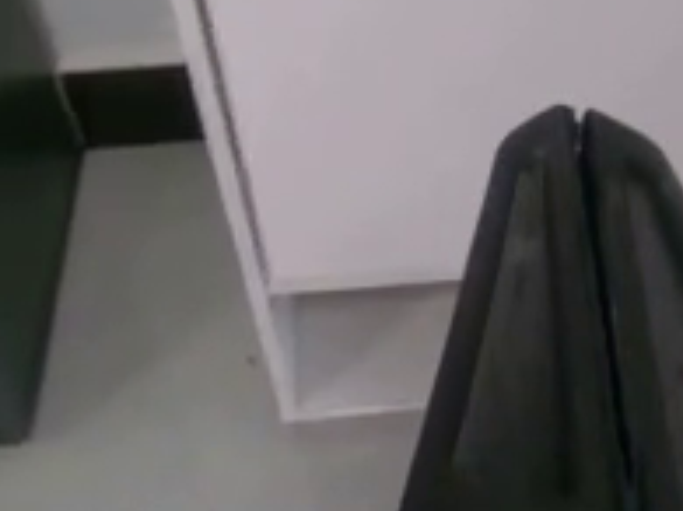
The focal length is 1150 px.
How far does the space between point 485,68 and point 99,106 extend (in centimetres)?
38.7

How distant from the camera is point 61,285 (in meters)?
0.70

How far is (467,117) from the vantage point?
0.45 metres

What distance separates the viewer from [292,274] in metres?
0.52

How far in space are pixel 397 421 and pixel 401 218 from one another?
0.561ft

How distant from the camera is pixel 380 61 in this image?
426 millimetres

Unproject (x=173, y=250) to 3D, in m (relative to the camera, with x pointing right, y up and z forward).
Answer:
(-0.099, 0.003, 0.712)

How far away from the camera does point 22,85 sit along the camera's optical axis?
666mm

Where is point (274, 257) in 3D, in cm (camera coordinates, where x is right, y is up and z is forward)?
(-2.8, -0.1, 51.0)

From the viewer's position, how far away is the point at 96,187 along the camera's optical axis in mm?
746

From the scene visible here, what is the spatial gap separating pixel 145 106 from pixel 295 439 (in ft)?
0.84

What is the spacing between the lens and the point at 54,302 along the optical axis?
695 mm

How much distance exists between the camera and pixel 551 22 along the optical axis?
1.363 feet

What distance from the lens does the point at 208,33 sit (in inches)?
16.44

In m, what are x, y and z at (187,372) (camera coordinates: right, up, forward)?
(-0.083, -0.065, 0.657)
